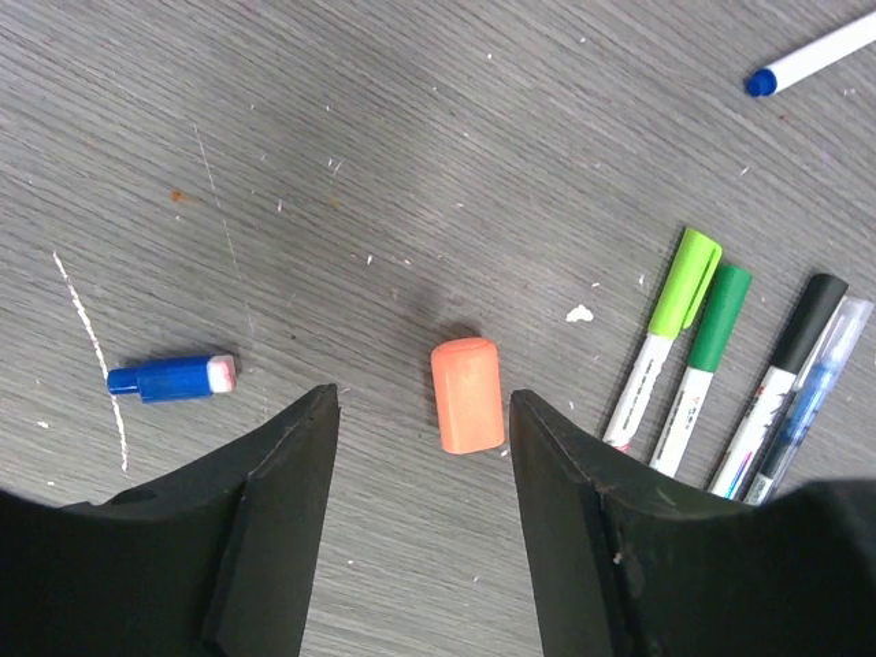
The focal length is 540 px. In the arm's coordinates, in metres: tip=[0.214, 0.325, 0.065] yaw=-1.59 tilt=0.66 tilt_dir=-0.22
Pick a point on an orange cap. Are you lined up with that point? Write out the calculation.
Orange cap: pixel (463, 363)
Going straight down, the gripper lands at: (404, 350)
Error right in the image ≈ 0.018 m
Error up in the image ≈ -0.001 m
Image right, in the arm's axes = (cos(yaw), sin(yaw)) = (cos(-1.59), sin(-1.59)) = (-0.019, -1.000)
Image up, in the arm's axes = (-sin(yaw), cos(yaw)) = (1.000, -0.019)
Move = error right · image right + error up · image up = 0.018 · (-0.019, -1.000) + (-0.001) · (1.000, -0.019) = (-0.001, -0.018) m
New position = tip + move = (0.214, 0.325) + (-0.001, -0.018) = (0.213, 0.307) m
Length of the move = √((-0.001)² + (-0.018)²) = 0.018 m
Lined up (within 0.02 m)? 0.018 < 0.02, so yes
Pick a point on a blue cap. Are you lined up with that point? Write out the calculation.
Blue cap: pixel (174, 379)
Going straight down, the gripper lands at: (404, 350)
Error right in the image ≈ -0.078 m
Error up in the image ≈ -0.002 m
Image right, in the arm's axes = (cos(yaw), sin(yaw)) = (cos(-1.59), sin(-1.59)) = (-0.019, -1.000)
Image up, in the arm's axes = (-sin(yaw), cos(yaw)) = (1.000, -0.019)
Move = error right · image right + error up · image up = -0.078 · (-0.019, -1.000) + (-0.002) · (1.000, -0.019) = (-0.001, 0.078) m
New position = tip + move = (0.214, 0.325) + (-0.001, 0.078) = (0.213, 0.403) m
Length of the move = √((-0.001)² + 0.078²) = 0.078 m
Lined up (within 0.02 m)? 0.078 ≥ 0.02, so no
